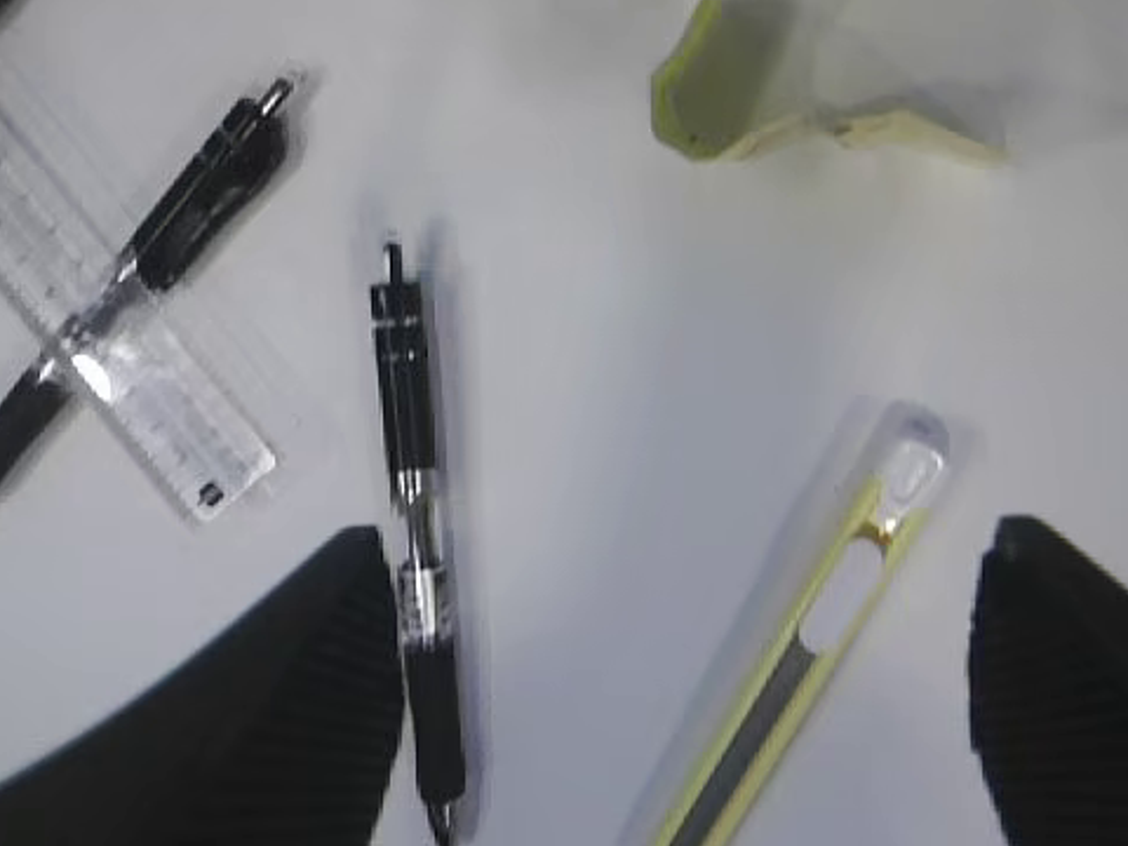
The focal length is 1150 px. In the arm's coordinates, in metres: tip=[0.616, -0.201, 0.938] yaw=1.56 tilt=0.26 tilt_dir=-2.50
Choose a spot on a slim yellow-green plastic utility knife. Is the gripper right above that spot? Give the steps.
Slim yellow-green plastic utility knife: at (901, 475)
Going straight down, the gripper lands at: (766, 291)
Gap right in the picture ≈ 0.030 m
Gap up in the picture ≈ -0.037 m
Picture right, in the arm's axes = (cos(yaw), sin(yaw)) = (cos(1.56), sin(1.56)) = (0.011, 1.000)
Picture up, in the arm's axes = (-sin(yaw), cos(yaw)) = (-1.000, 0.011)
Move = gap right × picture right + gap up × picture up = 0.030 × (0.011, 1.000) + (-0.037) × (-1.000, 0.011) = (0.037, 0.030) m
Goal = tip + move = (0.616, -0.201) + (0.037, 0.030) = (0.653, -0.171) m
Length of the move = √(0.037² + 0.030²) = 0.048 m
Lined up (within 0.02 m)? 0.048 ≥ 0.02, so no
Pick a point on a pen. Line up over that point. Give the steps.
Pen: at (405, 363)
Going straight down, the gripper lands at: (766, 291)
Gap right in the picture ≈ -0.081 m
Gap up in the picture ≈ -0.016 m
Picture right, in the arm's axes = (cos(yaw), sin(yaw)) = (cos(1.56), sin(1.56)) = (0.011, 1.000)
Picture up, in the arm's axes = (-sin(yaw), cos(yaw)) = (-1.000, 0.011)
Move = gap right × picture right + gap up × picture up = -0.081 × (0.011, 1.000) + (-0.016) × (-1.000, 0.011) = (0.015, -0.081) m
Goal = tip + move = (0.616, -0.201) + (0.015, -0.081) = (0.631, -0.282) m
Length of the move = √(0.015² + (-0.081)²) = 0.082 m
Lined up before moving (within 0.02 m)? 0.082 ≥ 0.02, so no
